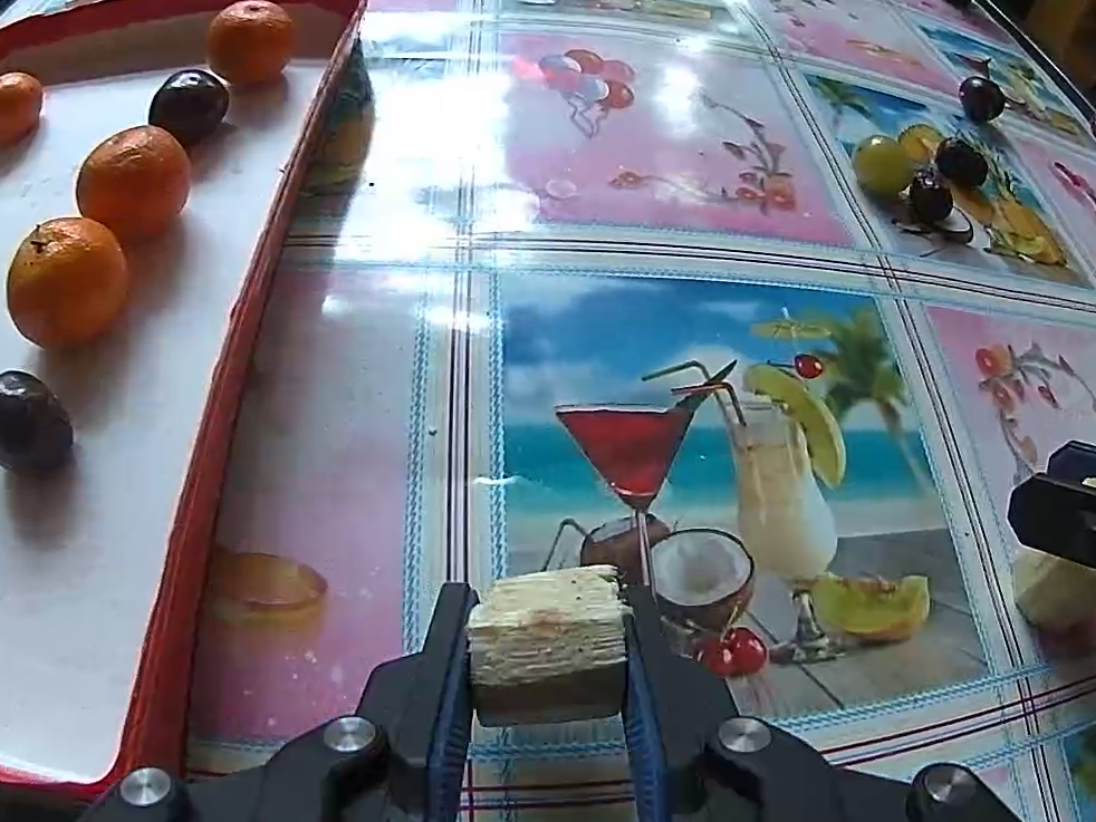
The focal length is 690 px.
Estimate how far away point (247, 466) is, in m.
0.16
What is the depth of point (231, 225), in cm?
19.1
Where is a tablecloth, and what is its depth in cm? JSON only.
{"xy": [665, 141], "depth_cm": 24.1}
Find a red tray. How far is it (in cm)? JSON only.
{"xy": [196, 475], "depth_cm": 12.1}
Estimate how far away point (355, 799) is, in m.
0.07
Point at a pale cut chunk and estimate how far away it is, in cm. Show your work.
Pixel: (548, 654)
Endpoints: (469, 652), (624, 641)
Size in the image = sqrt((624 - 469)^2 + (652 - 641)^2) = 155 px
Actual size: about 2.4 cm
Depth = focal length * actual size / size in the image = 690 * 2.4 / 155 = 10.7 cm
